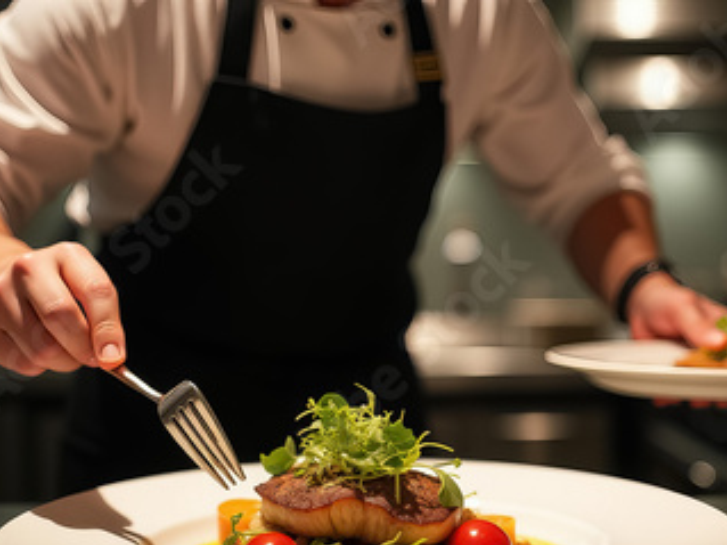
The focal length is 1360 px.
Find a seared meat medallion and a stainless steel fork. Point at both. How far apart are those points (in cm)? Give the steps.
Seared meat medallion: pixel (358, 509), depth ≈ 62.2 cm
Stainless steel fork: pixel (192, 427), depth ≈ 62.3 cm
Offset in the image plane ≈ 8.5 cm
Depth offset = 62.3 - 62.2 = 0.1 cm
Straight-line distance = √(offset in the image plane² + depth offset²) = √(8.5² + 0.1²) = 8.5 cm
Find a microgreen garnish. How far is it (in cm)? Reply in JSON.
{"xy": [358, 448], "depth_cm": 64.0}
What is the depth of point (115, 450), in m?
0.935
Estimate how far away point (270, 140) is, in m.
0.901
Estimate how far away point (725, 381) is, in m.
0.725
